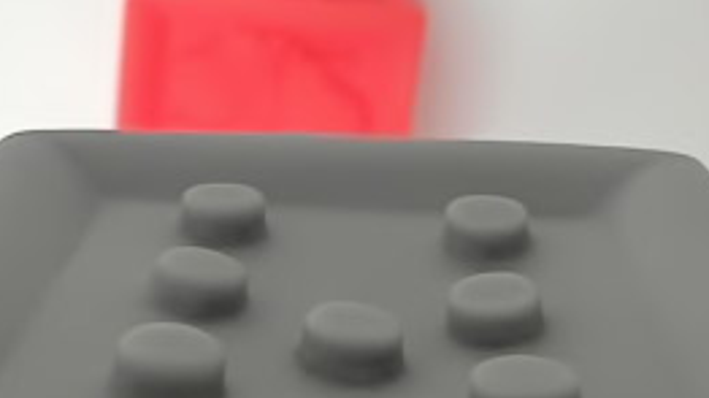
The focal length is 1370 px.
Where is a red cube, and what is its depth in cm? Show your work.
Location: (258, 41)
Opposite edges: (124, 31), (422, 38)
Span in the image = sqrt((422 - 124)^2 + (38 - 31)^2) = 298 px
True span ≈ 5.3 cm
Depth = focal length * true span / span in the image = 1370 * 5.3 / 298 = 24.4 cm
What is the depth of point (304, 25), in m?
0.246
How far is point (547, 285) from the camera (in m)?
0.090
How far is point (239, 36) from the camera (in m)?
0.247
